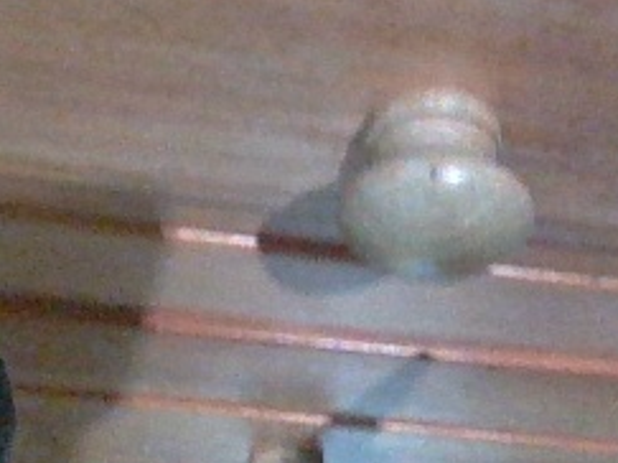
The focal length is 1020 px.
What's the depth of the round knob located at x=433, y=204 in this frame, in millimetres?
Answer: 119 millimetres
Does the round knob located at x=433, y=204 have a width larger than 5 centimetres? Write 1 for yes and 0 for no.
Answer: 0
